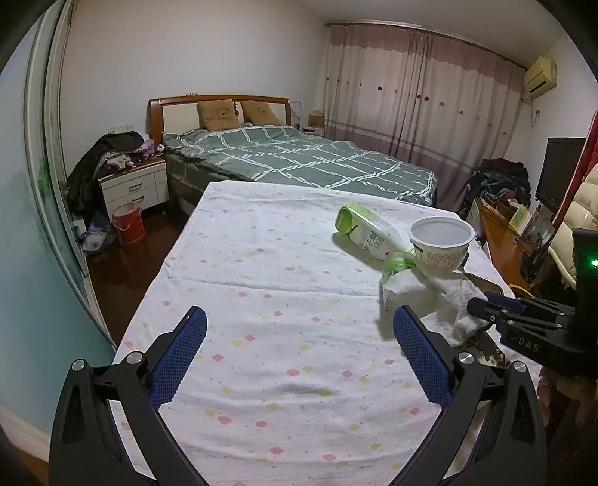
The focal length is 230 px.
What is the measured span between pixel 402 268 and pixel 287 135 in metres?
2.412

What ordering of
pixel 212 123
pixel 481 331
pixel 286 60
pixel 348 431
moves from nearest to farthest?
pixel 348 431, pixel 481 331, pixel 212 123, pixel 286 60

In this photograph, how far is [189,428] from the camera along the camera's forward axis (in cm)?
12.6

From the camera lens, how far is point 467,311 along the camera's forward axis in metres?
0.182

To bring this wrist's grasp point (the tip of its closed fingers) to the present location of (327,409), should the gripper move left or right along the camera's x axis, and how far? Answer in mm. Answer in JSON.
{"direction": "right", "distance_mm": 26}

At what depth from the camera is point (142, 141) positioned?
139.1cm

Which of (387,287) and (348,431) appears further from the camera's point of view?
(387,287)

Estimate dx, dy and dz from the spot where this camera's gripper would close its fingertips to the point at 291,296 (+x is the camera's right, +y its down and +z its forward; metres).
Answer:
(-0.006, 0.024, 0.138)

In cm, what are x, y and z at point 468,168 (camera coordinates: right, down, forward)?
(219.8, -100.0, 220.8)

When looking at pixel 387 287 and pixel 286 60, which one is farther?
pixel 286 60

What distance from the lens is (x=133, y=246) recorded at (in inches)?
55.94

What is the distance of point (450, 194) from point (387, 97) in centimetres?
156.6

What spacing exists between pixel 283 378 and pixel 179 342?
0.134 m

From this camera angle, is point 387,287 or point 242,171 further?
point 242,171

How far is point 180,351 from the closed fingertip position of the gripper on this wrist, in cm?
7.1

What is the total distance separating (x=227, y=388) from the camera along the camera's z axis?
0.165m

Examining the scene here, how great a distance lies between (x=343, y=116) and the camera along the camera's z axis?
117.27 inches

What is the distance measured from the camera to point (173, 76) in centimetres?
150.3

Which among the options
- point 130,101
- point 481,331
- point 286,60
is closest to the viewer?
point 481,331

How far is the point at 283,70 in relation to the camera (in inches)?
95.83

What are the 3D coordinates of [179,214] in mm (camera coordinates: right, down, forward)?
(-1007, -271, 1786)

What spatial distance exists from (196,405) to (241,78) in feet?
9.442

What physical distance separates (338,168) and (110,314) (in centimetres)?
169.4

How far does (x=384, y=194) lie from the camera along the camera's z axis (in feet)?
3.521

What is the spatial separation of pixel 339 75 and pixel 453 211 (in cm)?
254.9

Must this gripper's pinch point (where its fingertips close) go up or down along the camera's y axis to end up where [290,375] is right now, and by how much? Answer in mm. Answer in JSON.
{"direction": "down", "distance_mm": 82}

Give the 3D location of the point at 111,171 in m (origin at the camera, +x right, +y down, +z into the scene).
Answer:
(-1.363, -0.555, 1.220)
